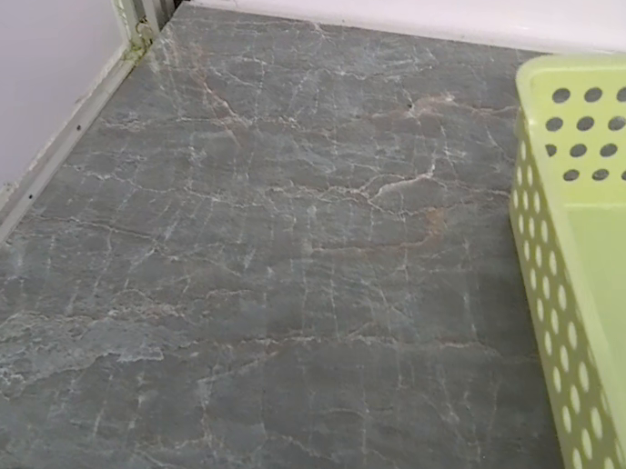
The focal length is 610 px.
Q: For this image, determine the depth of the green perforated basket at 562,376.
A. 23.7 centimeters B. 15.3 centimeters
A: A
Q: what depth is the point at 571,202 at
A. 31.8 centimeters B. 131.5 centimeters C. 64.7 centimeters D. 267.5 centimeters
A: A
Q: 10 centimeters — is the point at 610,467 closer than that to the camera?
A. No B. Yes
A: A
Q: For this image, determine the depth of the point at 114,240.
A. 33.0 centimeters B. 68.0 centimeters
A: A
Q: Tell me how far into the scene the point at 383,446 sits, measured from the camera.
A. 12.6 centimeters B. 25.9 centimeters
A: B
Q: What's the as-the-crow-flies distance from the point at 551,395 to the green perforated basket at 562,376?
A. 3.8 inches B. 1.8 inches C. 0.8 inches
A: C
